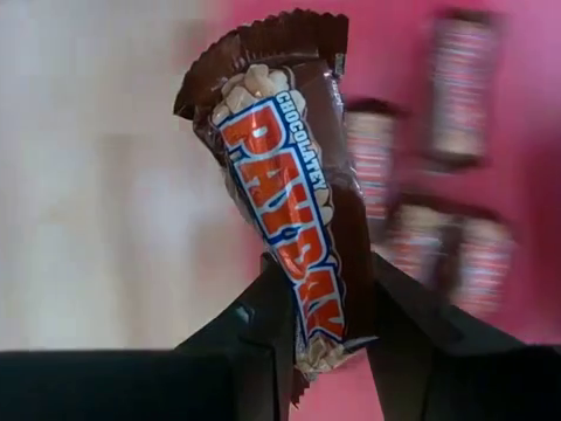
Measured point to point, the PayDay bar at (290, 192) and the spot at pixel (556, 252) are 22.9 cm apart.
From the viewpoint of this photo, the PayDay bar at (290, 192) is 8.0 cm away.
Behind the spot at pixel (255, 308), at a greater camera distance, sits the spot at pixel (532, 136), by 16.6 cm.
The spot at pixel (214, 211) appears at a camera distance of 23.5 cm.
